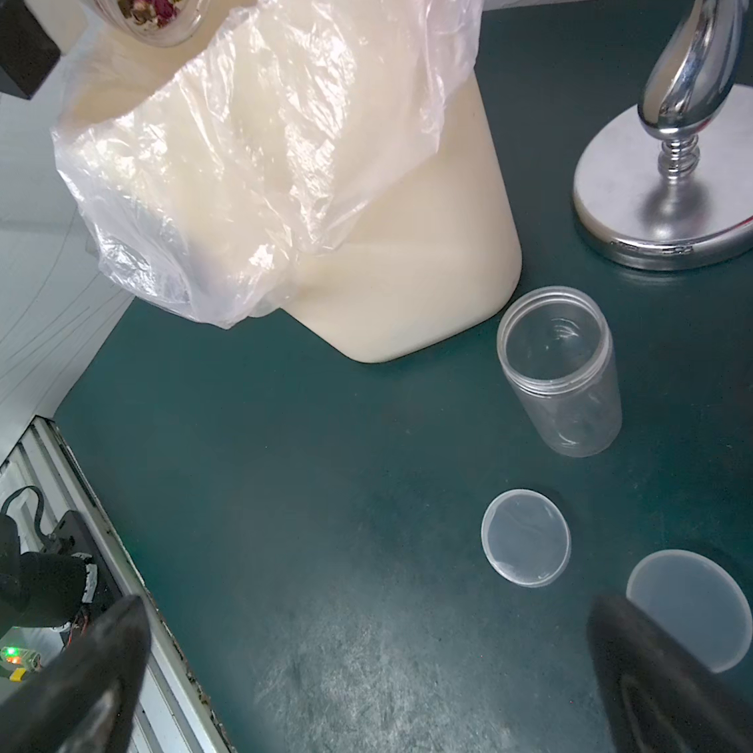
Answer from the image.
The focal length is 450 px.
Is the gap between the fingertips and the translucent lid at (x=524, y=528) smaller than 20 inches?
Yep.
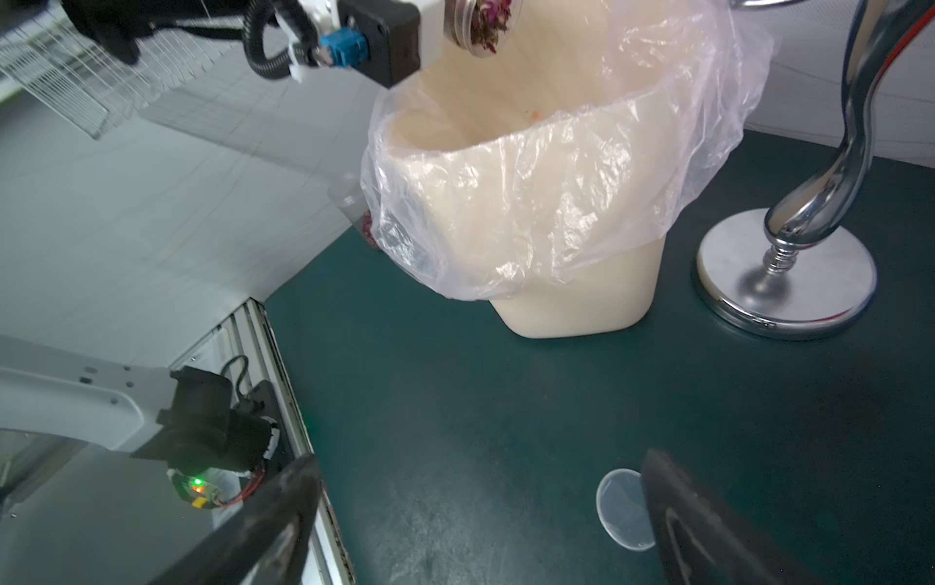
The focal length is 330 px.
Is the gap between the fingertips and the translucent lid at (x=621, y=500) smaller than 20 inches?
Yep.
